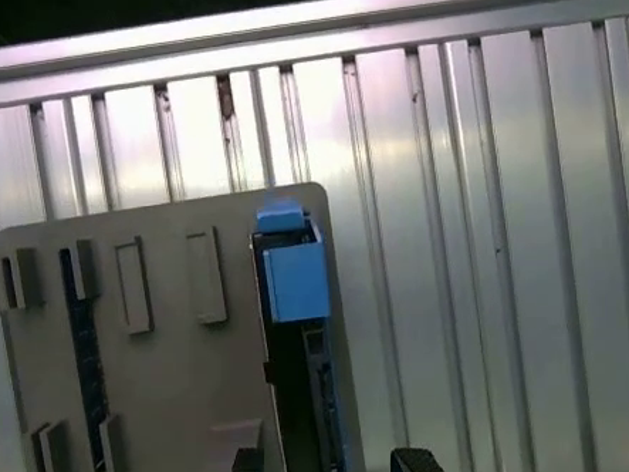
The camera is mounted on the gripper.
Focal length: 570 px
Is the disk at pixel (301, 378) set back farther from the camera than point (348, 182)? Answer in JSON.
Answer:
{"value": false}
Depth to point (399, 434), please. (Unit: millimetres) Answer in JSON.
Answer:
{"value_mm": 363}
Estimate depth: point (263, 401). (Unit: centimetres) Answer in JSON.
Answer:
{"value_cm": 35.0}
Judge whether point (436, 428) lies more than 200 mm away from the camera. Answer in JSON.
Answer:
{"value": true}
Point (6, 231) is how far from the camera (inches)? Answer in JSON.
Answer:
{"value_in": 13.5}
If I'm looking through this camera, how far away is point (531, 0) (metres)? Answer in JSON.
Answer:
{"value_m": 0.368}
